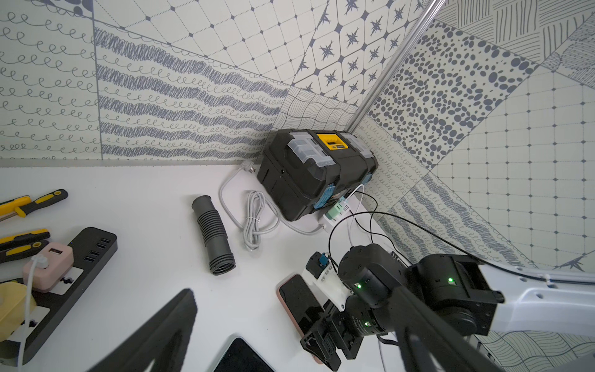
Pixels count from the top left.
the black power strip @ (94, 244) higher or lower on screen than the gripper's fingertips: higher
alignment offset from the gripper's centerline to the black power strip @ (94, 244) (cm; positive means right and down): -31.4, 14.4
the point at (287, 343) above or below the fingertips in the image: below
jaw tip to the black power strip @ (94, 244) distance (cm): 39.4
